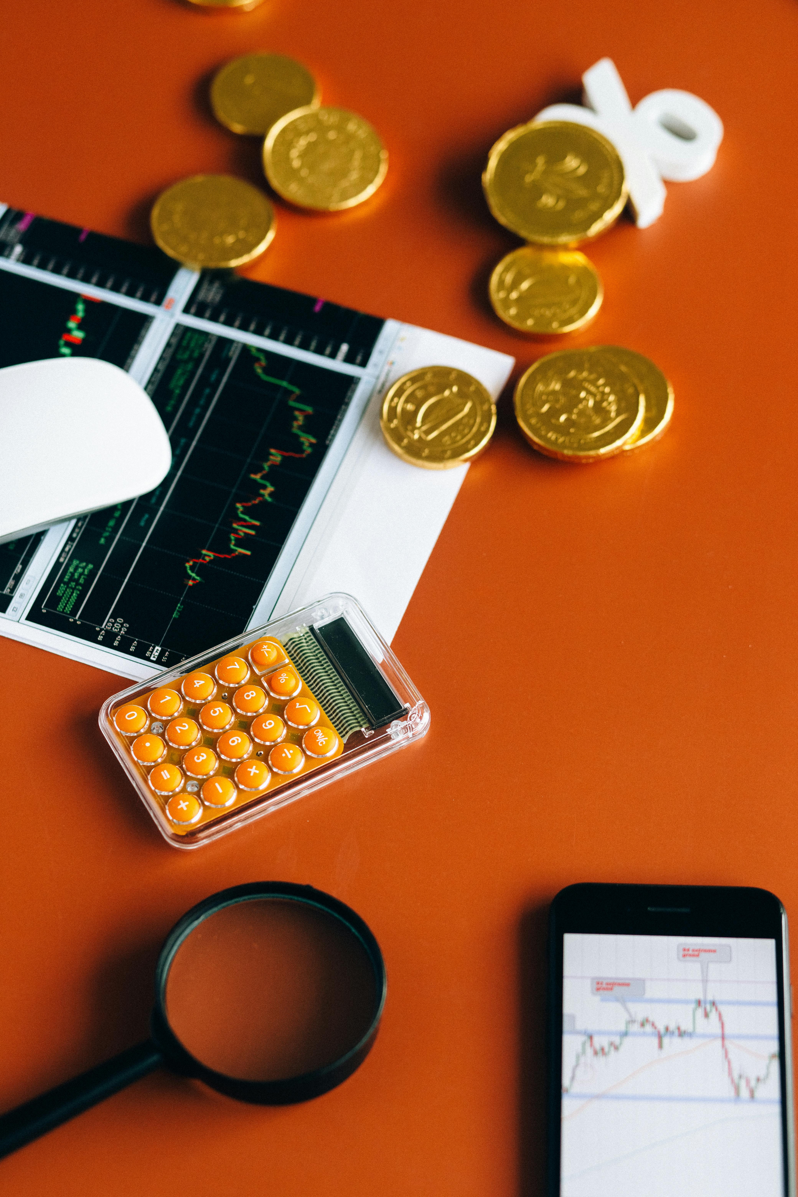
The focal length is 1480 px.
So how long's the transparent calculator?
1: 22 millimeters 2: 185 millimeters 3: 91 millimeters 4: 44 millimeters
3

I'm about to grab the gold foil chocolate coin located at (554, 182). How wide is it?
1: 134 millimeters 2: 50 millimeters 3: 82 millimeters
2

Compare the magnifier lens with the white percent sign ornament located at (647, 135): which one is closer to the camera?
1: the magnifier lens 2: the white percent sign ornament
1

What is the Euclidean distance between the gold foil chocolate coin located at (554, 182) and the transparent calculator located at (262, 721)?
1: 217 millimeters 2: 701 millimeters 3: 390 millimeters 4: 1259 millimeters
1

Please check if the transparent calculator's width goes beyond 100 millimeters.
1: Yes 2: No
2

